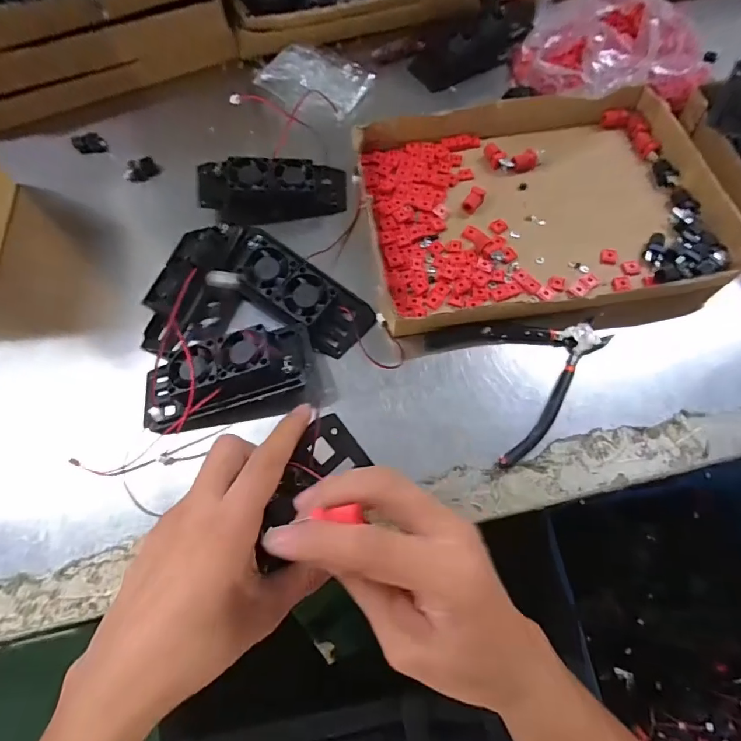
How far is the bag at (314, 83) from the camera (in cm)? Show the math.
Edges: (256, 71), (364, 98)
Physical span across the view ~ 12.4 cm
Span in the image = sqrt((364 - 256)**2 + (98 - 71)**2) = 111 px
Focal length ~ 460 px
Distance from the camera = focal length * physical span / span in the image = 460 * 12.4 / 111 = 51.4 cm
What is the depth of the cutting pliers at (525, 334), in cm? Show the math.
Edges: (426, 337), (612, 337)
Physical span across the view ~ 14.9 cm
Span in the image = 612 - 426 = 186 px
Distance from the camera = focal length * physical span / span in the image = 460 * 14.9 / 186 = 36.8 cm
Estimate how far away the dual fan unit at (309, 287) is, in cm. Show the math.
Edges: (236, 245), (364, 337)
Physical span across the view ~ 13.2 cm
Span in the image = sqrt((364 - 236)**2 + (337 - 245)**2) = 158 px
Distance from the camera = focal length * physical span / span in the image = 460 * 13.2 / 158 = 38.4 cm
